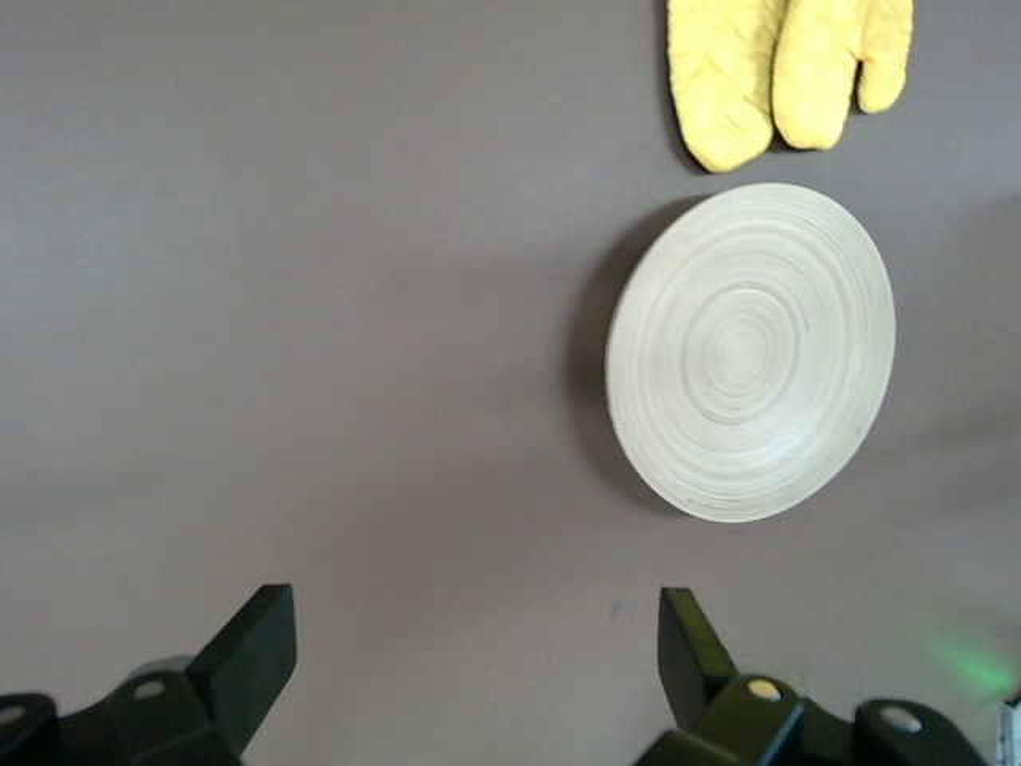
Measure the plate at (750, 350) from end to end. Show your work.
Real size ≈ 29.5 cm
Opposite edges: (674, 505), (827, 198)
Apparent size = √((827 − 674)² + (505 − 198)²) = 343 px
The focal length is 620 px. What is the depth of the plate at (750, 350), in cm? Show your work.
Depth = focal length × real size ÷ apparent size = 620 × 29.5 ÷ 343 = 53.3 cm
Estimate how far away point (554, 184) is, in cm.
49.6
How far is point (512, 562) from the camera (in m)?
0.555
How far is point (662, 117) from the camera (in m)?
0.513
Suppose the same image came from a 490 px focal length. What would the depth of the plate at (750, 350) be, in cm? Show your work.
Depth = focal length × real size ÷ apparent size = 490 × 29.5 ÷ 343 = 42.1 cm
